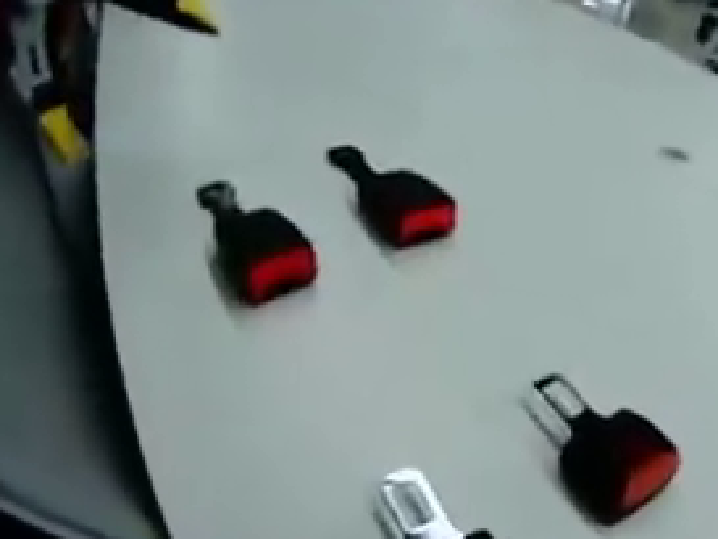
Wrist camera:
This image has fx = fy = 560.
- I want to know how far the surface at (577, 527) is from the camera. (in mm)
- Approx. 227 mm.
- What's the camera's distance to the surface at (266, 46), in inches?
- Approx. 31.1 in.
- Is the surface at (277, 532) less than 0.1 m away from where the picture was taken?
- Nope.
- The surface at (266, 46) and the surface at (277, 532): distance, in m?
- Approx. 0.728 m.
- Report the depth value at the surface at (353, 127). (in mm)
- Approx. 557 mm.
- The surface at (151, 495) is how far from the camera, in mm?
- Approx. 251 mm.
